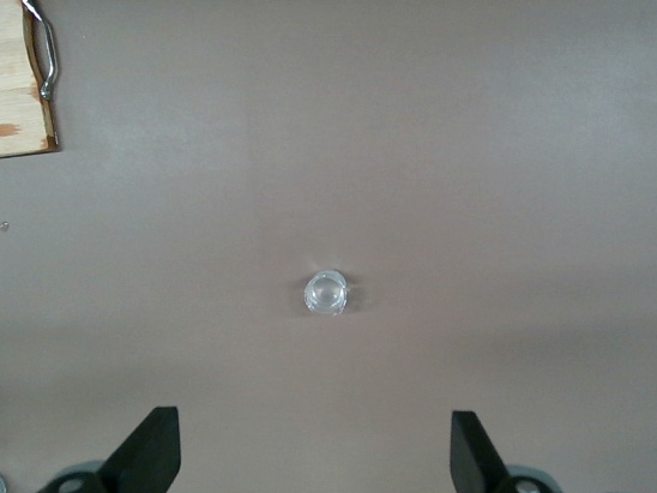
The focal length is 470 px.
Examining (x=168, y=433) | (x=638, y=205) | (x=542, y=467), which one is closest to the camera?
(x=168, y=433)

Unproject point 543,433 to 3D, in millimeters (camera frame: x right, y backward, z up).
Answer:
(286, -598, -249)

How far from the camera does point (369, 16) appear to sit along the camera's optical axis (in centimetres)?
54.5

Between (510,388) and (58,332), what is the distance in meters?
0.60

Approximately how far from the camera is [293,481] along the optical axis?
632mm

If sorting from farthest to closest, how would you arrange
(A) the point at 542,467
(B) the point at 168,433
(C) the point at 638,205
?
1. (A) the point at 542,467
2. (C) the point at 638,205
3. (B) the point at 168,433

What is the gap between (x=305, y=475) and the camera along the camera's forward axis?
63.0 centimetres

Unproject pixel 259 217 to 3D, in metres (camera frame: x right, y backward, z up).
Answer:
(-0.086, -0.586, 0.036)

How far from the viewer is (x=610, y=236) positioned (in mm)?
558

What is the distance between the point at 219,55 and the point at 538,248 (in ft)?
1.50

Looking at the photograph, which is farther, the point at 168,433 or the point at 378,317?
the point at 378,317

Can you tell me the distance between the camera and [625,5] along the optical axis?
52.2 cm

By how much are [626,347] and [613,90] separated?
1.054ft

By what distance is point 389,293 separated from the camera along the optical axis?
58.7 cm

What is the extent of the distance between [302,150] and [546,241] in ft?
1.06

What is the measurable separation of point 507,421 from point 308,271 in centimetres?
33.0

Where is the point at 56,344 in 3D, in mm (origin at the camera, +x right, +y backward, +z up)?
(-361, -629, -131)

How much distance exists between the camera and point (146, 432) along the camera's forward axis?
13.6 cm

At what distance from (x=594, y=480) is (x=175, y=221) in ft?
2.14

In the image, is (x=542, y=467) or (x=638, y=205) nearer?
(x=638, y=205)

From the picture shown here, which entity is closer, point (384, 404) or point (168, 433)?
point (168, 433)

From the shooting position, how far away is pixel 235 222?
0.59 metres

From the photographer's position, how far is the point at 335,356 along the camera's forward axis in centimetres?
60.4
